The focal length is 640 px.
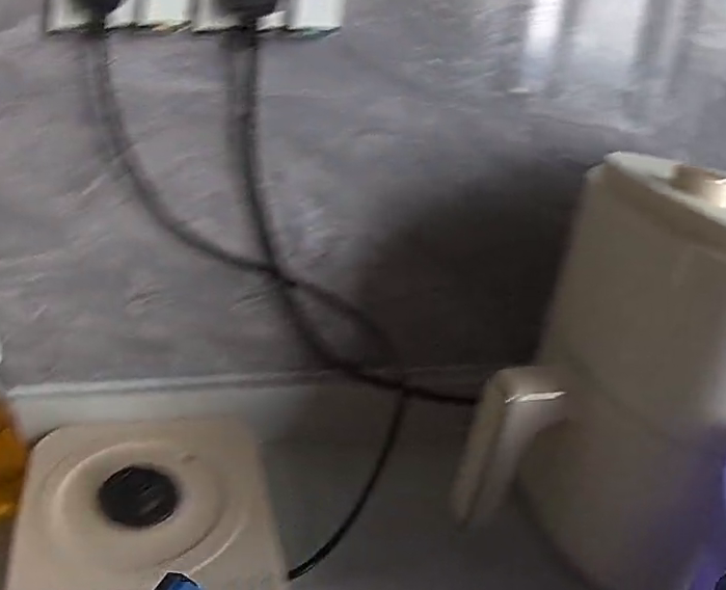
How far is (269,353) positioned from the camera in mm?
475

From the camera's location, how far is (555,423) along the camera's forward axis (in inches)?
15.39

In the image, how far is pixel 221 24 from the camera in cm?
35.8

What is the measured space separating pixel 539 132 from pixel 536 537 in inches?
11.55

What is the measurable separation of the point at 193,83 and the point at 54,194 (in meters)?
0.114

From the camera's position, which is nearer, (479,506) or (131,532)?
(131,532)

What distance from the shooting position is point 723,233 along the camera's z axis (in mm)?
276

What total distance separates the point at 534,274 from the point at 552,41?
0.187m

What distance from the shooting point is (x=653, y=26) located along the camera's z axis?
0.421 m

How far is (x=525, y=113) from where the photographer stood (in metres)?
0.437

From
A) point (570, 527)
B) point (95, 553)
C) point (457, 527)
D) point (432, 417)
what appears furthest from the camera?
point (432, 417)

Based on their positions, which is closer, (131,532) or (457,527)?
(131,532)

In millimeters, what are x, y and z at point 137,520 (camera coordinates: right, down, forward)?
(-144, 133, 361)

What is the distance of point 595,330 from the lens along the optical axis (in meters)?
0.360

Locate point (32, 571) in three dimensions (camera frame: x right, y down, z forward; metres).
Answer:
(-0.201, 0.151, 0.314)

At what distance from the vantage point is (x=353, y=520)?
1.354ft

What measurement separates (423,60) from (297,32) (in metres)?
0.086

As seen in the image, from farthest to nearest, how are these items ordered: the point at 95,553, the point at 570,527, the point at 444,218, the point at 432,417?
1. the point at 432,417
2. the point at 444,218
3. the point at 570,527
4. the point at 95,553

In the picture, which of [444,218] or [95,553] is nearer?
[95,553]

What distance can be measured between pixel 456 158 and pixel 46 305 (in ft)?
1.002

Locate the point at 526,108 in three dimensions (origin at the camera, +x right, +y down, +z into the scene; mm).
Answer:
(112, -136, 434)

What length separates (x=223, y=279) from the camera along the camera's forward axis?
1.450 feet

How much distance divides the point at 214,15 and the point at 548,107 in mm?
239
